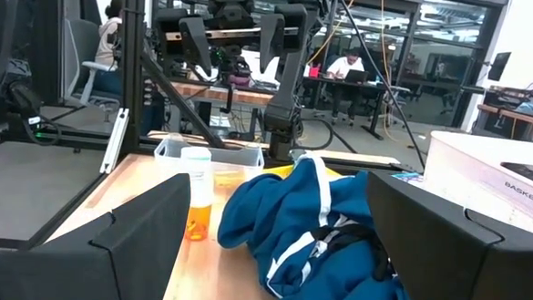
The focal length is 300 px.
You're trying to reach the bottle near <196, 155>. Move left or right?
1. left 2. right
1.

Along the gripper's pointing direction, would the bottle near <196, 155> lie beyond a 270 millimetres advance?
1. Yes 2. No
1.

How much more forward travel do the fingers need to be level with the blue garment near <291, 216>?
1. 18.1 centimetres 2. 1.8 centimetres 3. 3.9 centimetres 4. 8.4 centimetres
1.

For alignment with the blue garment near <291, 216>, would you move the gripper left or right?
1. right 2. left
1.

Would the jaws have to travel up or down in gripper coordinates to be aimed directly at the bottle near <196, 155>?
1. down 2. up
1.

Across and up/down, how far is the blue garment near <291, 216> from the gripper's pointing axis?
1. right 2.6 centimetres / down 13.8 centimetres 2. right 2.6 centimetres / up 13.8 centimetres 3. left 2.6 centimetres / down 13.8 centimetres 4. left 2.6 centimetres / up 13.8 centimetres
1.

